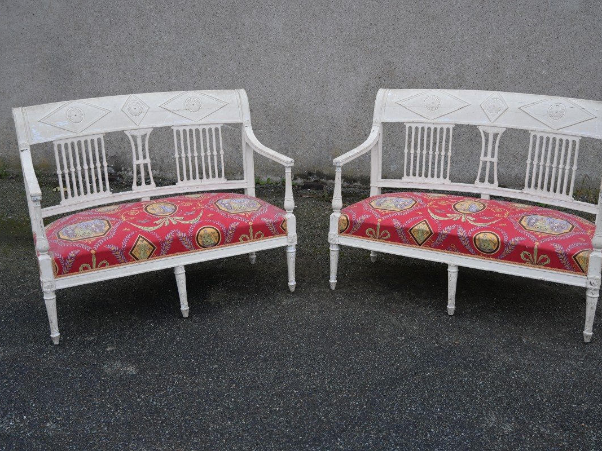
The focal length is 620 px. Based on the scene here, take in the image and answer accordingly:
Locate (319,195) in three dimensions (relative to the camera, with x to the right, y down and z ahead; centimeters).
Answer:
(16, -26, 540)

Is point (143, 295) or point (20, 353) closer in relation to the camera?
point (20, 353)

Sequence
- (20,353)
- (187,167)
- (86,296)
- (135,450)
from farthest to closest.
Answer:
1. (187,167)
2. (86,296)
3. (20,353)
4. (135,450)

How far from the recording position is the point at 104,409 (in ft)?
8.85

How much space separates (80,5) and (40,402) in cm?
376

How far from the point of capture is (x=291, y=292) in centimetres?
374

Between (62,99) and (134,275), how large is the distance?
2.32 m

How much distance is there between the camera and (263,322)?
3377 mm

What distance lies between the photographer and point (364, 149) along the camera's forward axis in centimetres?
376

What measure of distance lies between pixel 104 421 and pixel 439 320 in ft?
5.87

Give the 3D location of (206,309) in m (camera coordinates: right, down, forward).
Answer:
(-0.54, 0.48, 3.55)

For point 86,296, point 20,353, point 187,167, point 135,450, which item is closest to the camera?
point 135,450

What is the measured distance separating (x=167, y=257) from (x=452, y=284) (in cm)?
154

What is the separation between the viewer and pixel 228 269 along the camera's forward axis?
4096 millimetres

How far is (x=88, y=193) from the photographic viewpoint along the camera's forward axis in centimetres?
366

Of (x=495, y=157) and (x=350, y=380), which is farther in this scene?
(x=495, y=157)

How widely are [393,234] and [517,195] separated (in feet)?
2.92

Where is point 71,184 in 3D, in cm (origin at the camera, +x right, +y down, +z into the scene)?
(-212, -38, 574)

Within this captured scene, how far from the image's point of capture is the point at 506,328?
10.8 ft

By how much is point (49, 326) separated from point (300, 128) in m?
2.81

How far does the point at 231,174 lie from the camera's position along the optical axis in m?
5.64

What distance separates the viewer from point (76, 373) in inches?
116

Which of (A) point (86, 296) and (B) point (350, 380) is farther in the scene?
(A) point (86, 296)
